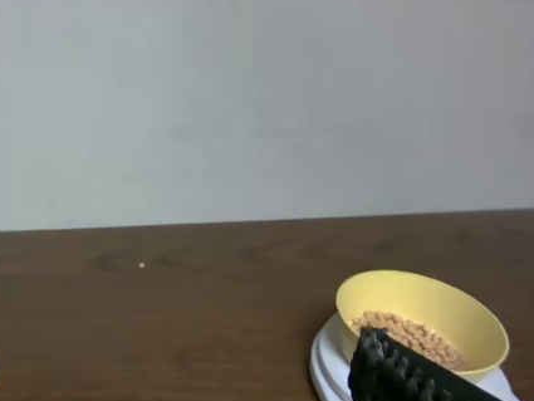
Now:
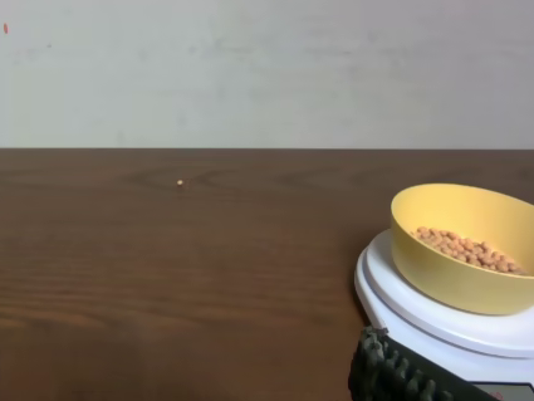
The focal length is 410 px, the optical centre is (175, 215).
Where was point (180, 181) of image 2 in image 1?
[142, 264]
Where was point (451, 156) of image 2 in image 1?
[394, 222]
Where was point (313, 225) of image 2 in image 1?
[271, 306]
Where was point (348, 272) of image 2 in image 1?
[304, 357]
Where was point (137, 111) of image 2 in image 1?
[98, 193]
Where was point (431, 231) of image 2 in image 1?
[376, 315]
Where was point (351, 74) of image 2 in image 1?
[297, 153]
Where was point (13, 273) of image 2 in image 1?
out of view
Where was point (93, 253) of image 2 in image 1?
[56, 351]
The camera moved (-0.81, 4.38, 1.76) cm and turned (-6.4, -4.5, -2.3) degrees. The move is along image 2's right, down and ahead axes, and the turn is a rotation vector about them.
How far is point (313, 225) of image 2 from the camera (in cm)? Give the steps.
Same point in image 1: (271, 306)
Lens distortion: small
Without the rotation = (271, 306) rotated by (6.4, 4.5, 2.3) degrees = (301, 265)
Parallax in y = 265 - 225 = 40 px
Pixels from centre = 265 - 215 = 50 px
Depth = (focal length × move down - pixels from centre × move ahead) / parallax = (410 × 4.38 - 50 × 1.76) / 40 = (1795.8 - 88) / 40 = 1707.8 / 40 = 42.7 cm
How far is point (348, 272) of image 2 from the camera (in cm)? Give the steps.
Same point in image 1: (304, 357)
Lens distortion: small
Without the rotation = (304, 357) rotated by (6.4, 4.5, 2.3) degrees = (331, 316)
Parallax in y = 316 - 272 = 44 px
Pixels from centre = 316 - 215 = 101 px
Depth = (focal length × move down - pixels from centre × move ahead) / parallax = (410 × 4.38 - 101 × 1.76) / 44 = (1795.8 - 177.76) / 44 = 1618.04 / 44 = 36.8 cm
